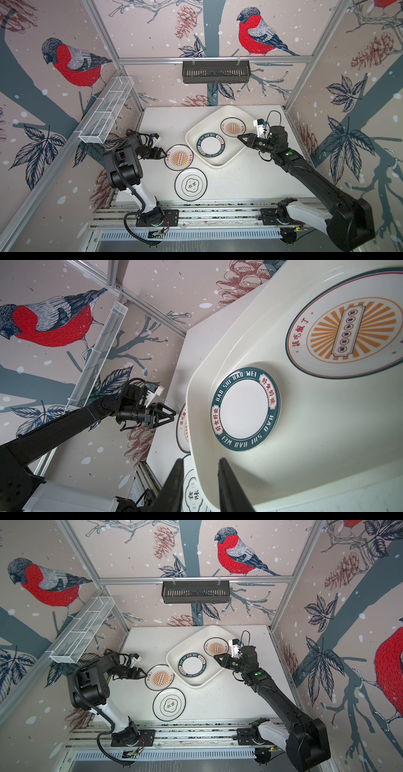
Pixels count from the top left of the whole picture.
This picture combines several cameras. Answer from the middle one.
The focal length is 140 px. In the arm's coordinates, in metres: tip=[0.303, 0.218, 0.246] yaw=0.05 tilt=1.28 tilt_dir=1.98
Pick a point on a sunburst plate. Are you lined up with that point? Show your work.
Sunburst plate: pixel (353, 331)
Spot straight below the gripper: (314, 481)
Error right in the image ~ 0.141 m
Error up in the image ~ 0.186 m
Image right, in the arm's axes = (cos(yaw), sin(yaw)) = (cos(0.05), sin(0.05)) = (0.999, 0.050)
Image up, in the arm's axes = (-sin(yaw), cos(yaw)) = (-0.050, 0.999)
Move = error right * image right + error up * image up = 0.141 * (0.999, 0.050) + 0.186 * (-0.050, 0.999) = (0.132, 0.193) m
Goal = tip + move = (0.303, 0.218) + (0.132, 0.193) = (0.435, 0.411) m
Length of the move = sqrt(0.132**2 + 0.193**2) = 0.234 m
Lined up (within 0.02 m)? 0.234 >= 0.02, so no
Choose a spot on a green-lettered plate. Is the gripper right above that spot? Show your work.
Green-lettered plate: pixel (245, 409)
Spot straight below the gripper: (314, 481)
Error right in the image ~ -0.074 m
Error up in the image ~ 0.135 m
Image right, in the arm's axes = (cos(yaw), sin(yaw)) = (cos(0.05), sin(0.05)) = (0.999, 0.050)
Image up, in the arm's axes = (-sin(yaw), cos(yaw)) = (-0.050, 0.999)
Move = error right * image right + error up * image up = -0.074 * (0.999, 0.050) + 0.135 * (-0.050, 0.999) = (-0.081, 0.131) m
Goal = tip + move = (0.303, 0.218) + (-0.081, 0.131) = (0.222, 0.349) m
Length of the move = sqrt((-0.081)**2 + 0.131**2) = 0.154 m
Lined up (within 0.02 m)? 0.154 >= 0.02, so no
